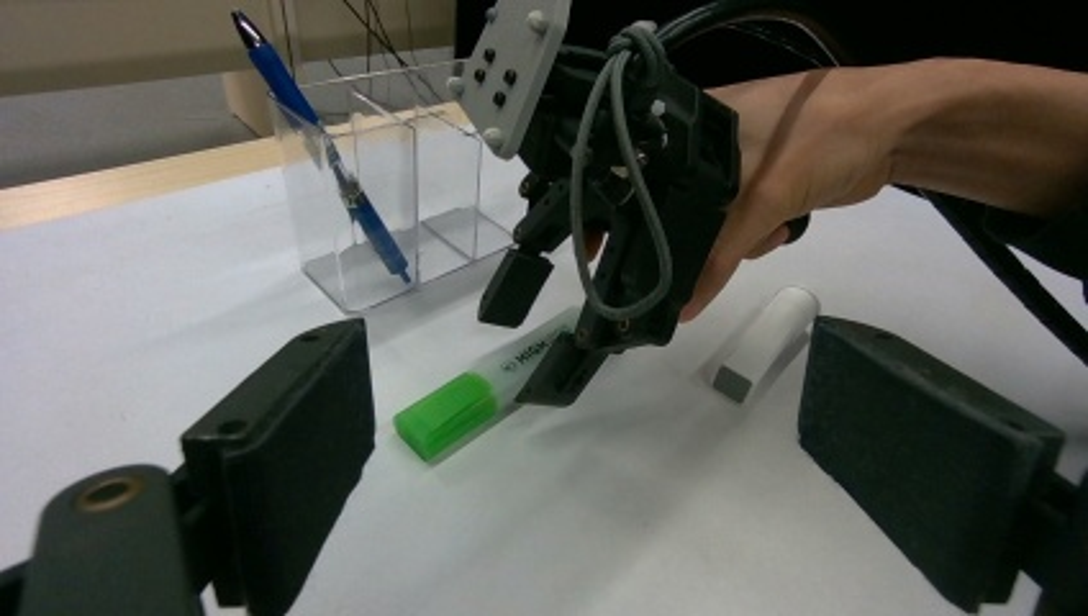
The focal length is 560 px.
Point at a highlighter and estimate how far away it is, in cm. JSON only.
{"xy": [450, 417], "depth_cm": 23.6}
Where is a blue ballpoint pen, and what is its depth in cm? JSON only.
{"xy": [265, 60], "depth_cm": 25.0}
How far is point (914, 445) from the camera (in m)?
0.07
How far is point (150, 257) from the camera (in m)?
0.31
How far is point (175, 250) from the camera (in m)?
0.32
